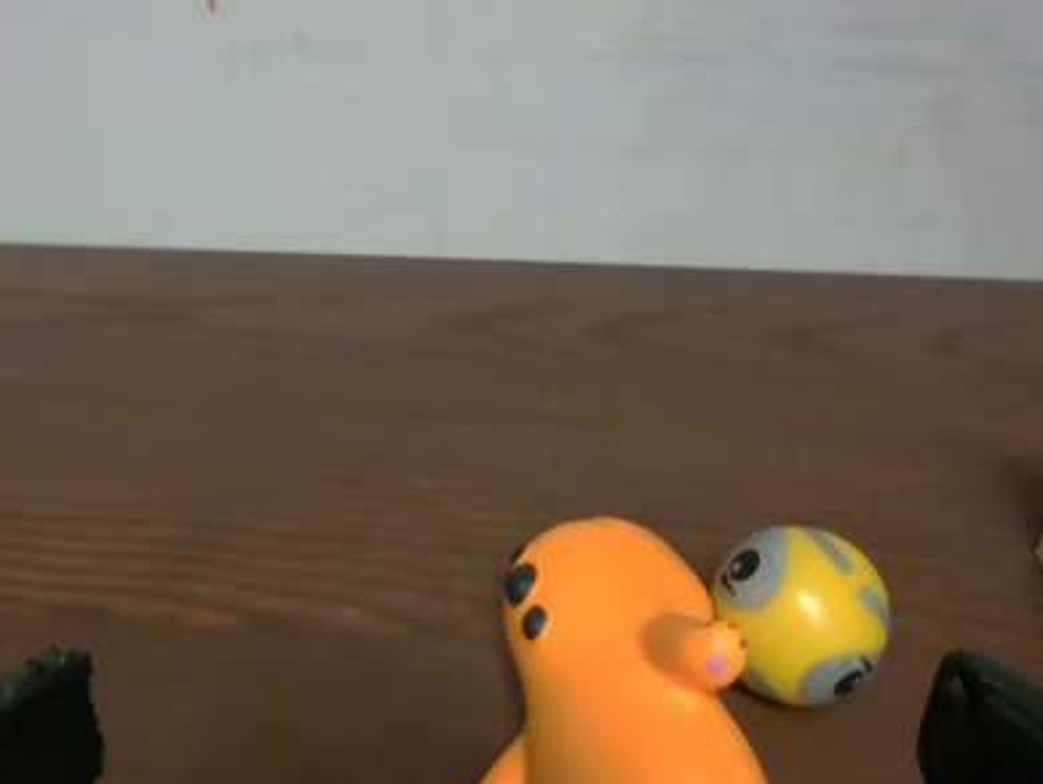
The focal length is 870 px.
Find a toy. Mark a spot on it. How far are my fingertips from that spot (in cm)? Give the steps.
Where the fingertips would meet: pixel (488, 703), depth ≈ 9.5 cm
Toy: pixel (798, 584), depth ≈ 28.1 cm
Forward = object depth − fingertip depth = 28.1 − 9.5 = 18.6 cm
Right of the fingertips ≈ 9.8 cm
Down from the fingertips ≈ 2.7 cm
Distance = √(forward² + right² + down²) = √(18.6² + 9.8² + 2.7²) = 21.2 cm
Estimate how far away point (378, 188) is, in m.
0.590
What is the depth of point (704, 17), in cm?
52.5
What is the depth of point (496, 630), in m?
0.322
